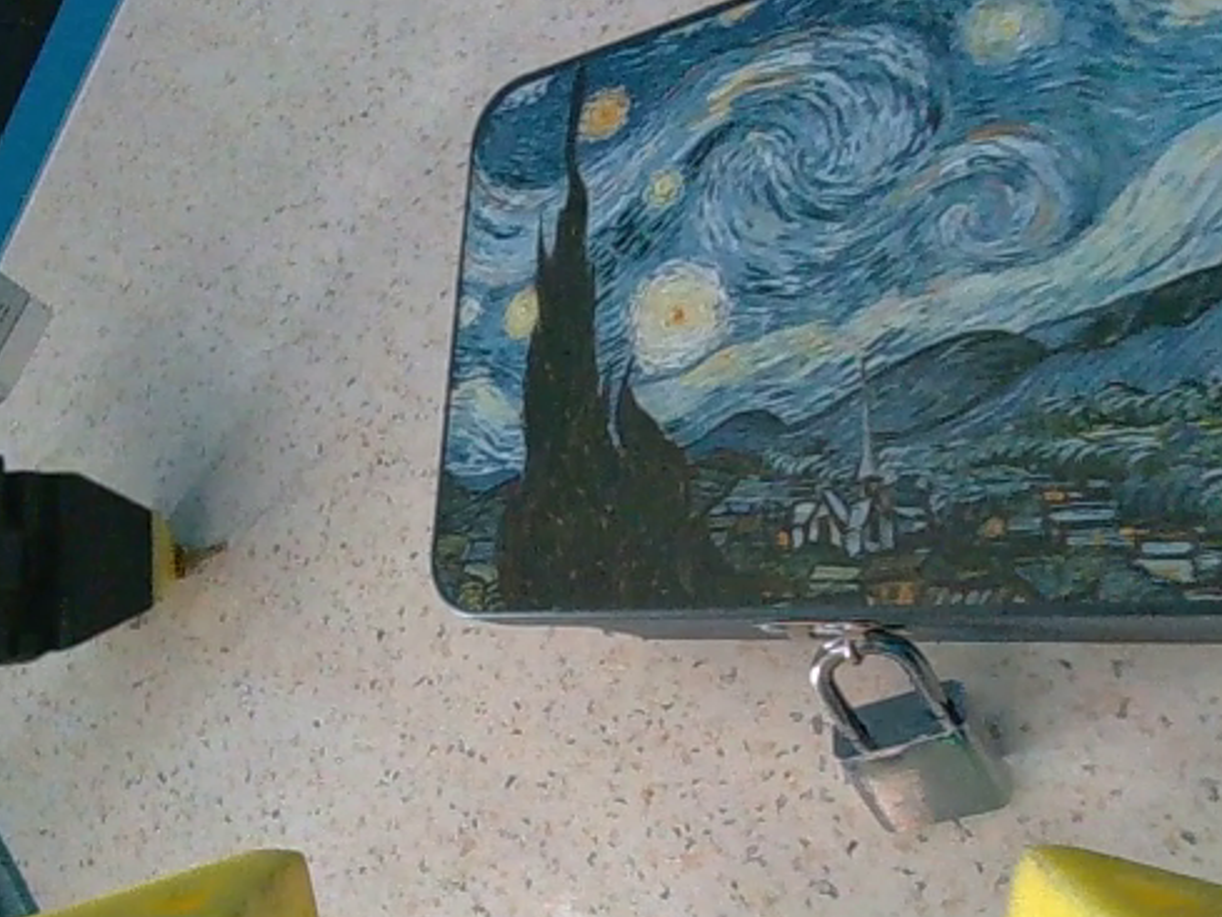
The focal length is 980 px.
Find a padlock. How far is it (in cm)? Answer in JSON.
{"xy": [913, 745], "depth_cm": 20.1}
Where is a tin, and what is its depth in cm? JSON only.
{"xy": [915, 301], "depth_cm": 16.8}
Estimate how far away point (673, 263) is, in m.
0.197
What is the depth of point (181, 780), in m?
0.367
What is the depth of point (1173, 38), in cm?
15.3
